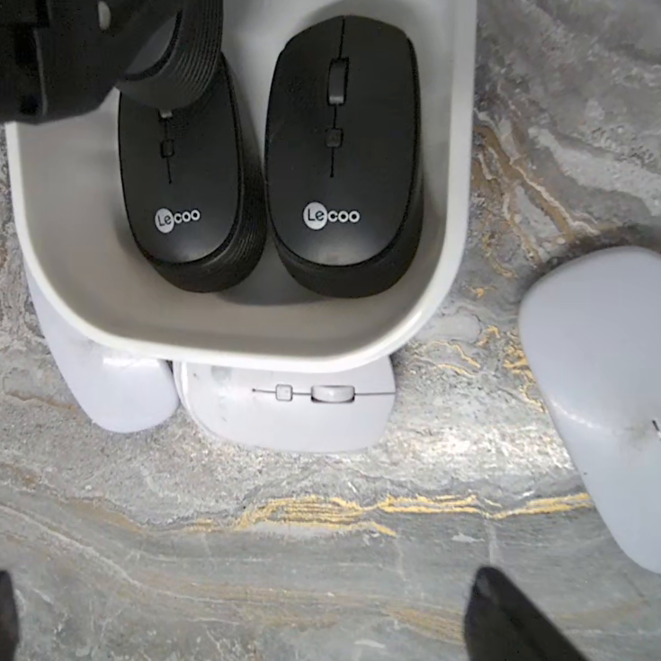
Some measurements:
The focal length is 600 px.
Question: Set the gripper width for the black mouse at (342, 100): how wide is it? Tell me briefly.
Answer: Just about 6 cm.

